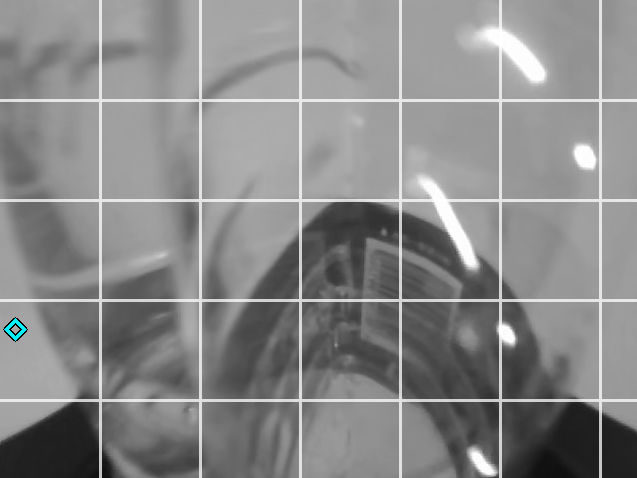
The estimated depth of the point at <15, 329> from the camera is 297 millimeters.
